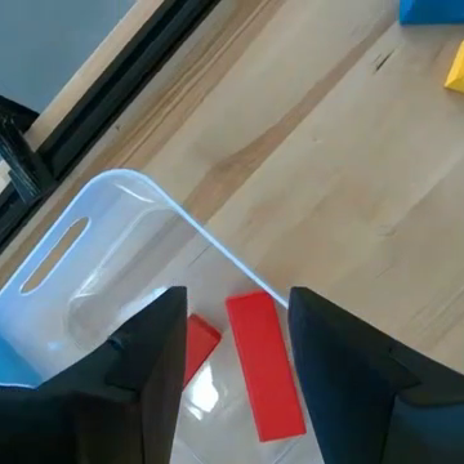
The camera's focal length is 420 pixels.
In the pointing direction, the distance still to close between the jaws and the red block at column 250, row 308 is 0.13 m.
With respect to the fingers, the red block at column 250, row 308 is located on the right.
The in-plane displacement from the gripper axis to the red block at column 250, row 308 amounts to 0.02 m to the right and 0.08 m down.
